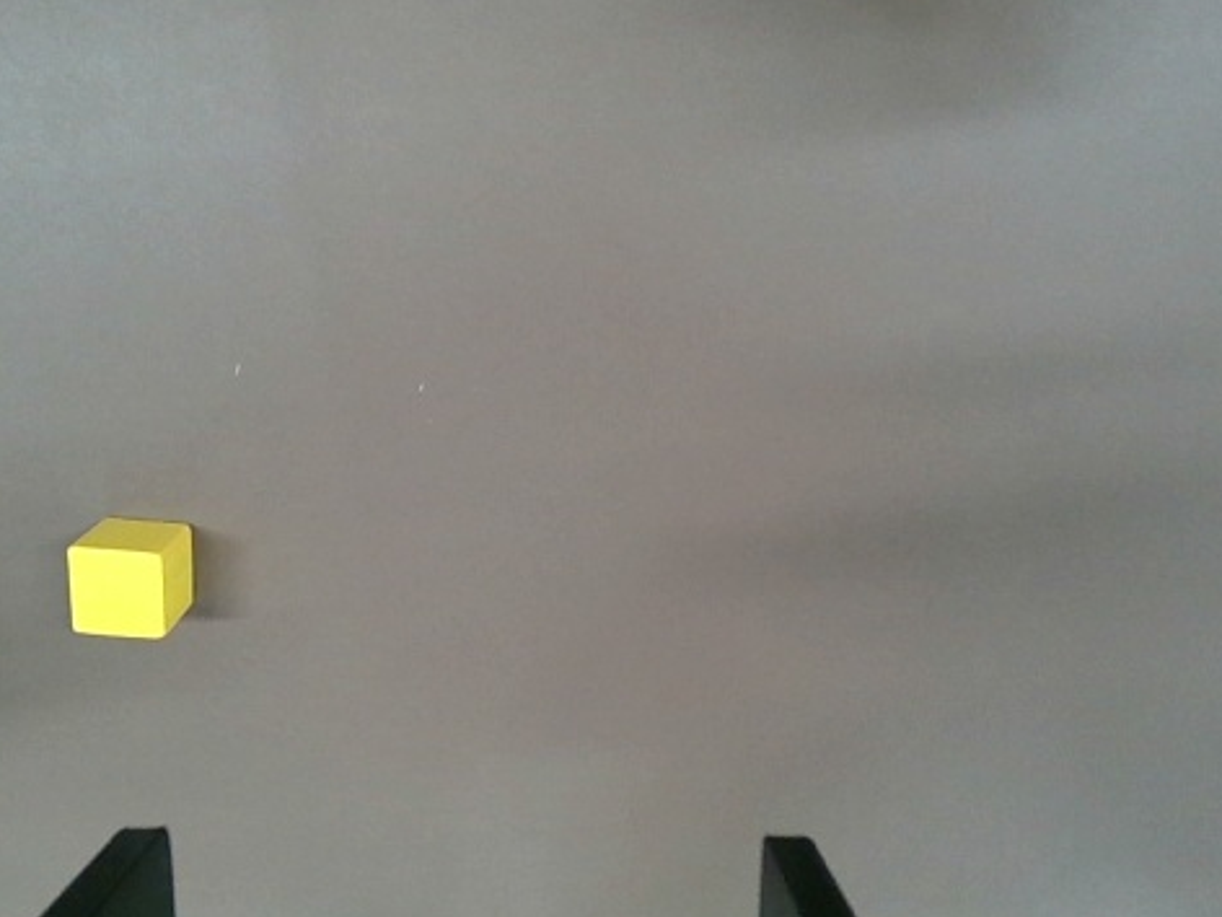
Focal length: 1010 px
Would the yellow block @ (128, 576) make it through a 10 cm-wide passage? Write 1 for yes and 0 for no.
1
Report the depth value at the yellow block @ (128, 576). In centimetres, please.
approx. 51.7 cm
